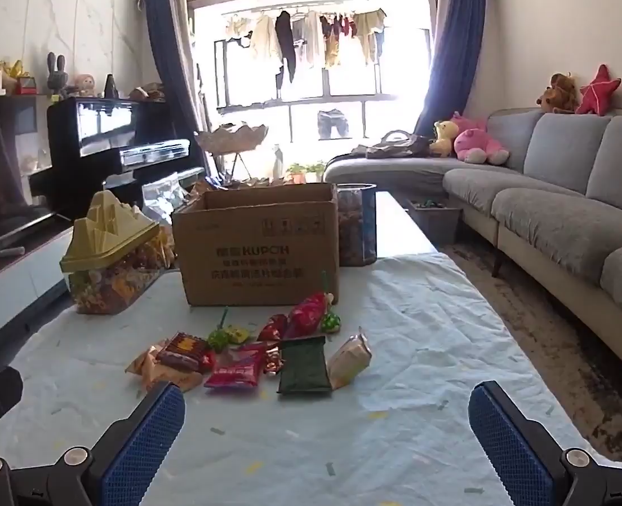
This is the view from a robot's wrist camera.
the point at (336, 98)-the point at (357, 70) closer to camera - The point at (357, 70).
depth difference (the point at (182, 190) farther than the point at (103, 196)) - 366 mm.
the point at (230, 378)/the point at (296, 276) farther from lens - The point at (296, 276).
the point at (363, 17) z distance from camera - 3011 mm.
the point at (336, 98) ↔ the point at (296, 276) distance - 4171 mm.
